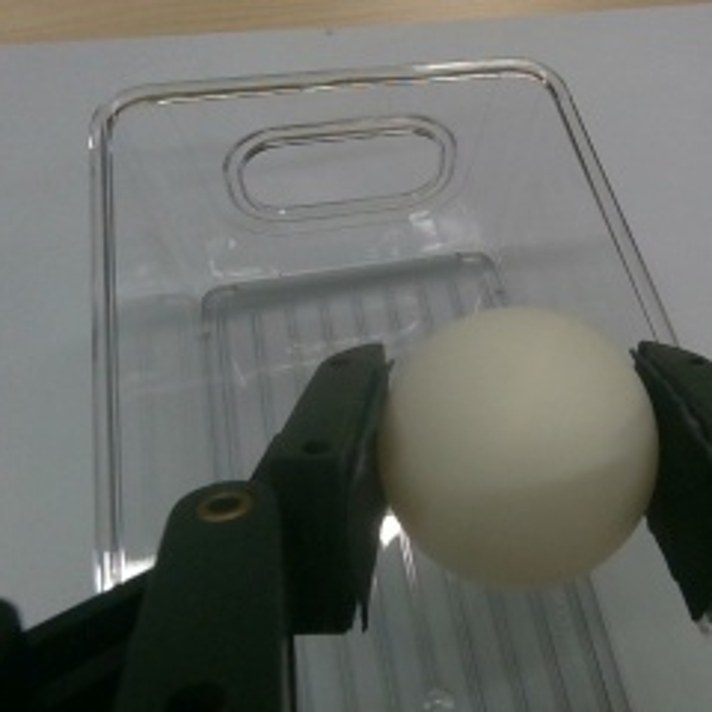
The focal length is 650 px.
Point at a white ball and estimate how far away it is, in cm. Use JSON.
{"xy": [520, 428], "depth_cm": 8.3}
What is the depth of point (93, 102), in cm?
22.2
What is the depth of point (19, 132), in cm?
21.4
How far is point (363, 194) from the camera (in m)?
0.183
